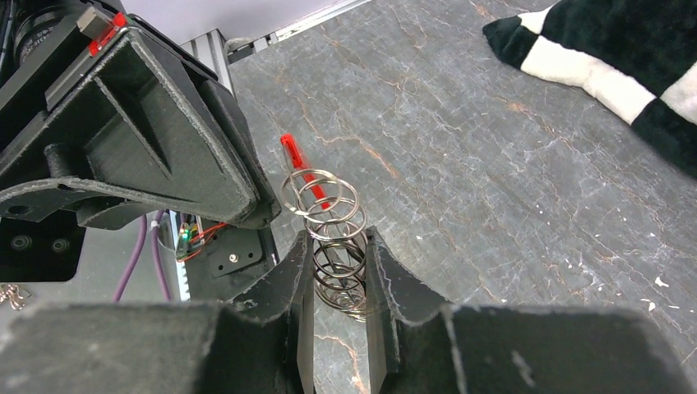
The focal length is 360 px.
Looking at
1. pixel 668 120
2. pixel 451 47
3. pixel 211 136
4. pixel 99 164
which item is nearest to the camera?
pixel 211 136

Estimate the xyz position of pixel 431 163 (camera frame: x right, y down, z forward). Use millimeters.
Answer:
(102, -41, 424)

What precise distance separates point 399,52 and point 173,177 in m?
0.43

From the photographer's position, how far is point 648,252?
0.34 metres

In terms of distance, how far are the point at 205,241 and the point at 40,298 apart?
0.25 m

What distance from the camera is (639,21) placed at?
0.32 metres

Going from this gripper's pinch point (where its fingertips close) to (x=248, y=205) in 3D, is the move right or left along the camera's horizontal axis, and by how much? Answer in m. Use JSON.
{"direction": "left", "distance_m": 0.031}

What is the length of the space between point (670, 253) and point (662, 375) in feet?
1.38

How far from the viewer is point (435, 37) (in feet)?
1.60

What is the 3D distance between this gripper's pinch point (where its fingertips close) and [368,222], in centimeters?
26.7

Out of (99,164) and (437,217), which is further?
(437,217)

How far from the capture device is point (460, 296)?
365 mm

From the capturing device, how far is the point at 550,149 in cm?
39.9

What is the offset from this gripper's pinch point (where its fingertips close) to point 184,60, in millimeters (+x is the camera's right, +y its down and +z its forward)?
(-69, -77, 5)

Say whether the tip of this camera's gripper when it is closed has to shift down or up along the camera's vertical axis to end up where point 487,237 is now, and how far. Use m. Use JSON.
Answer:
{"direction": "down", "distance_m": 0.026}

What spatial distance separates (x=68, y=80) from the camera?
13.7 cm

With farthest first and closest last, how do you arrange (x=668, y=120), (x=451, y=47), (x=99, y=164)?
(x=451, y=47), (x=668, y=120), (x=99, y=164)

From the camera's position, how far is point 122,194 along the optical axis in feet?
0.44

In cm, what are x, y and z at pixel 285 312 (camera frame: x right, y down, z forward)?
(-1.2, 2.2, 6.9)

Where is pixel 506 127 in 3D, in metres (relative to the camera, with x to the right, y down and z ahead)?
(0.190, -0.084, 0.419)

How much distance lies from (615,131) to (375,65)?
300mm

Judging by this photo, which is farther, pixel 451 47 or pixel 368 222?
pixel 451 47

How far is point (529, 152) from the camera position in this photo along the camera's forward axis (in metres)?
0.40

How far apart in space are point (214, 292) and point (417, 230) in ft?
0.81

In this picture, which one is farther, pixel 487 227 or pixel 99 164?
pixel 487 227

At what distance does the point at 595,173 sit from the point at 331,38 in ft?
1.28

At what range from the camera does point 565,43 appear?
39.1cm
